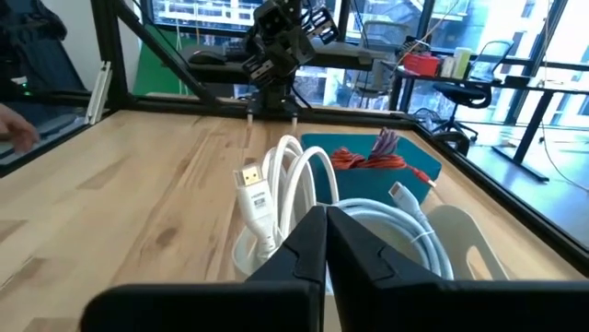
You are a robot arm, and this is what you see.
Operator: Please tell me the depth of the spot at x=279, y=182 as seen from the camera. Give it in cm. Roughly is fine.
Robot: 21 centimeters.
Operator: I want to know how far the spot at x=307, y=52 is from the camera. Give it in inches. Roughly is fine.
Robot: 21 inches, roughly.
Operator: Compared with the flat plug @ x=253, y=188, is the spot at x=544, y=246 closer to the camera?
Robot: no
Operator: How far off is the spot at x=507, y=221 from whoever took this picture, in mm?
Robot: 421 millimeters from the camera.
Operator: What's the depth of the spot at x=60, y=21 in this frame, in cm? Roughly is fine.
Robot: It's 83 centimeters away.
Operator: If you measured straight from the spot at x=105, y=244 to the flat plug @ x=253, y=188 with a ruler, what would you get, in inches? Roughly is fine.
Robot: Around 9 inches.
